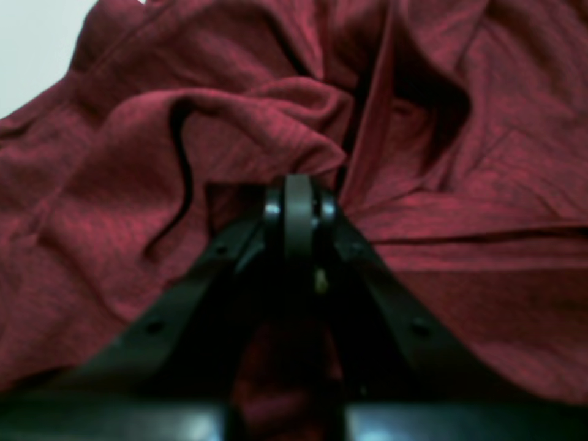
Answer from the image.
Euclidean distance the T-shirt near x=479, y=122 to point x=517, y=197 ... 30 mm
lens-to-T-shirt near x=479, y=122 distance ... 118 mm
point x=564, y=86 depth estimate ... 120 mm
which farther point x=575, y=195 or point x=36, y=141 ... Point x=36, y=141
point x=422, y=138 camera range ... 119 mm
